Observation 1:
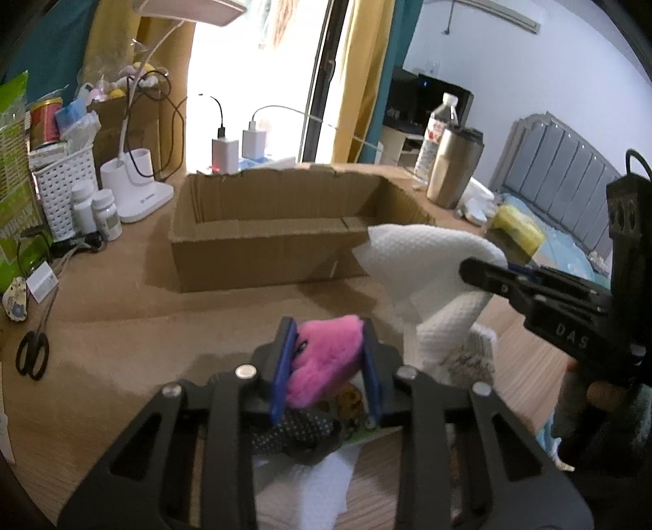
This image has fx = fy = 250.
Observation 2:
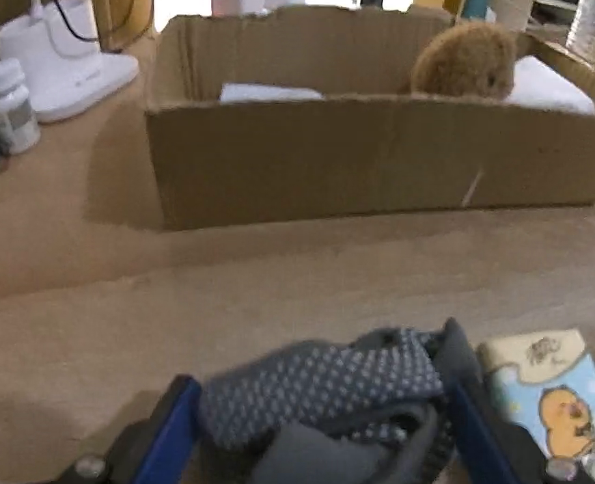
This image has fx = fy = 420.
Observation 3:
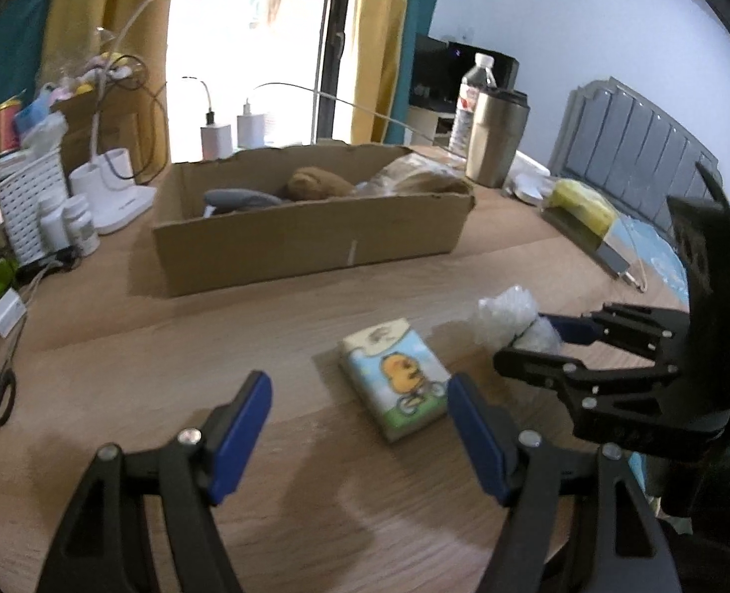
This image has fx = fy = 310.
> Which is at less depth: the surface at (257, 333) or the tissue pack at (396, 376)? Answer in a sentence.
The tissue pack at (396, 376) is the nearer one.
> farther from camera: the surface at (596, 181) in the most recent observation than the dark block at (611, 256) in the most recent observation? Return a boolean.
true
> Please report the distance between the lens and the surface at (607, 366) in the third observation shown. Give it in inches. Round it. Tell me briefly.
Maybe 8 in.
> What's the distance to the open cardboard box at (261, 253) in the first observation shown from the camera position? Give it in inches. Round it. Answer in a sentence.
Its depth is about 8 in.
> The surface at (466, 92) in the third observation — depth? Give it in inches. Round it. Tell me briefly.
Close to 18 in.
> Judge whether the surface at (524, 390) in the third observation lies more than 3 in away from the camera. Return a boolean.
true
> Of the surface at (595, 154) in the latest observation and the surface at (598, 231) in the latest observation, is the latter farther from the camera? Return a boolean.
false
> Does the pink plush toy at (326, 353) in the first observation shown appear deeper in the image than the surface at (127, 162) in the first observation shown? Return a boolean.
false
